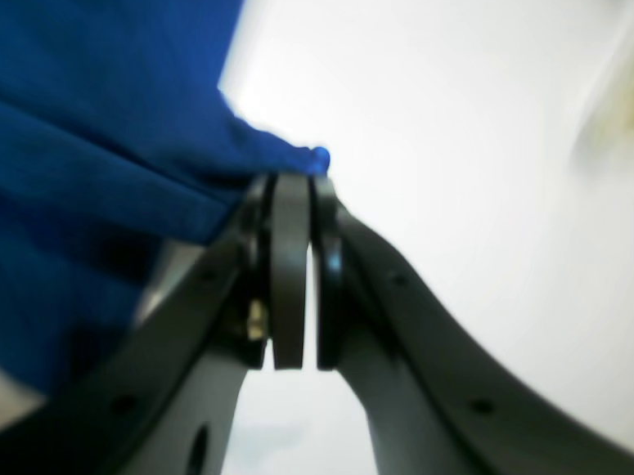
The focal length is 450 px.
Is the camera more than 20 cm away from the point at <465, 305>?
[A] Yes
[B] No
[A] Yes
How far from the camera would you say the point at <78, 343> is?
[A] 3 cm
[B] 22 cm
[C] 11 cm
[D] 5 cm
[B] 22 cm
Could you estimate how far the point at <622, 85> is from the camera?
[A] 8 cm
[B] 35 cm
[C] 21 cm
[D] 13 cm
[B] 35 cm
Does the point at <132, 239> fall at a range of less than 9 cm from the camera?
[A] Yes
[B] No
[B] No
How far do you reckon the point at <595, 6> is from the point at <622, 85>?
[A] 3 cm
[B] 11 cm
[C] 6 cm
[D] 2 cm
[C] 6 cm
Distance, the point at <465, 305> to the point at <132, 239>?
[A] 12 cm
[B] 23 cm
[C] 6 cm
[B] 23 cm
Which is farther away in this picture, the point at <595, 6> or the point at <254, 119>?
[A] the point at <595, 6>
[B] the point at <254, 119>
[A] the point at <595, 6>
